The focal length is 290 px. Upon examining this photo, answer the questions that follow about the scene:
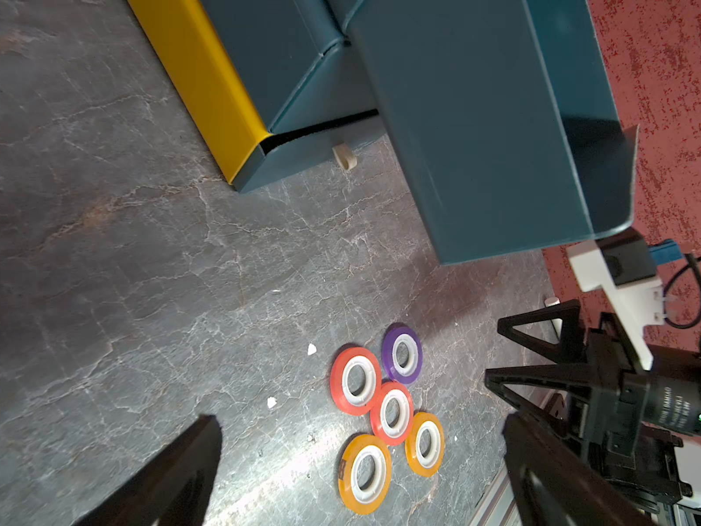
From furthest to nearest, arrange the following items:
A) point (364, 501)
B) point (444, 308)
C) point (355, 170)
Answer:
1. point (444, 308)
2. point (355, 170)
3. point (364, 501)

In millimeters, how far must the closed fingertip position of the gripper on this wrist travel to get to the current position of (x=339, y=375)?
167

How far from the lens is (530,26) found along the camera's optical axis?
0.081m

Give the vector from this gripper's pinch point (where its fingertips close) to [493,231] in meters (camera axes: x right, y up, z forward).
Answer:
(0.051, 0.061, 0.016)

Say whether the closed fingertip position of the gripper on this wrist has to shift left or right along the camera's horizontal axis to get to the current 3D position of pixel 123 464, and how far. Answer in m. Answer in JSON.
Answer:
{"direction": "left", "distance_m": 0.130}

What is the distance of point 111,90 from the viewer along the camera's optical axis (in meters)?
0.204

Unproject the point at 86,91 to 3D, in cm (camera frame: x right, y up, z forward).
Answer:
(-16.8, 10.3, 19.5)

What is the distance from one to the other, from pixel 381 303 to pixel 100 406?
0.745 feet

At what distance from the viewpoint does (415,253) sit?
0.364 metres

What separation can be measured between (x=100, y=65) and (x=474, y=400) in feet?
1.548

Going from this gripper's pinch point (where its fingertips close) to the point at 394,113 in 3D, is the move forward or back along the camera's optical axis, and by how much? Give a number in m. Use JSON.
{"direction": "forward", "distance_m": 0.024}

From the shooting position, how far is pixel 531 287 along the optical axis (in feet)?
1.838

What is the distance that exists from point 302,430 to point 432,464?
0.513ft

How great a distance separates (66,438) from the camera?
0.160 metres

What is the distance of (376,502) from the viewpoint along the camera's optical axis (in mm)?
253

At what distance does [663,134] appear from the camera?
507 millimetres

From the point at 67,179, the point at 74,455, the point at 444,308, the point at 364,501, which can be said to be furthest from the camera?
the point at 444,308

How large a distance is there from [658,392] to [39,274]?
40.1cm

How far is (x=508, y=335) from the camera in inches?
12.47

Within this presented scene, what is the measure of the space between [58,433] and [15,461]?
0.62 inches

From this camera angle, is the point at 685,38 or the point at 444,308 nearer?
the point at 444,308

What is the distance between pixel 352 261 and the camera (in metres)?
0.301

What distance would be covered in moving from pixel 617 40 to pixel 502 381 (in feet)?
2.219

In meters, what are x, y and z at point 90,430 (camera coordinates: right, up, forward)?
(-0.140, -0.085, 0.166)

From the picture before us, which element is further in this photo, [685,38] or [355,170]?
[685,38]

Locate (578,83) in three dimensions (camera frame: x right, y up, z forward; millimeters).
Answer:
(167, 123, 207)
